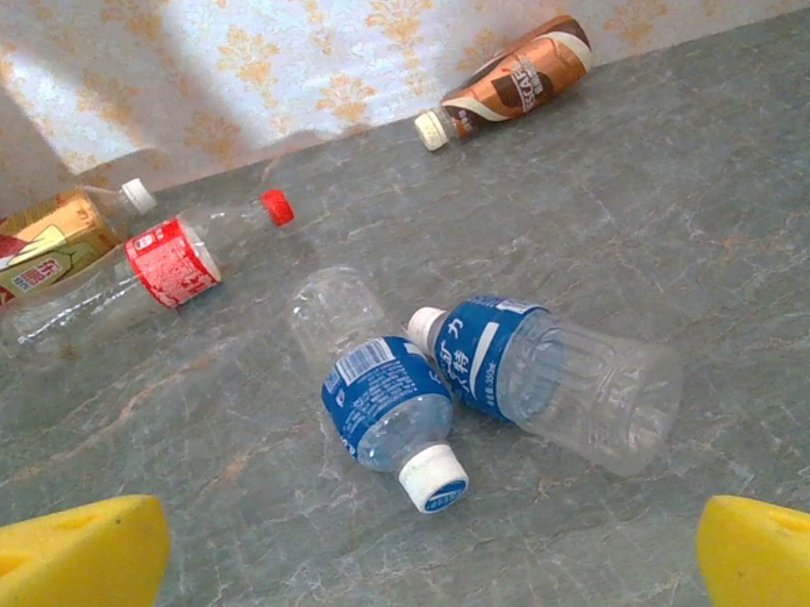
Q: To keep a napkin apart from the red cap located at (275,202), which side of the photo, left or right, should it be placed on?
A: Right
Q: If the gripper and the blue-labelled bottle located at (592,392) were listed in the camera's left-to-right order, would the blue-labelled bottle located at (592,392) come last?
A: Yes
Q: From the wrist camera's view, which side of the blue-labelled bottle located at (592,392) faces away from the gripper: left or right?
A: Right
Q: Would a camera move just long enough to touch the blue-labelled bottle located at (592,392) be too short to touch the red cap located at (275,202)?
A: Yes
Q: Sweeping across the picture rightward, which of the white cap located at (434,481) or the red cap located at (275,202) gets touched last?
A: The white cap
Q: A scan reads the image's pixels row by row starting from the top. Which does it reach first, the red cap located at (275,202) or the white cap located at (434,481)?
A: The red cap
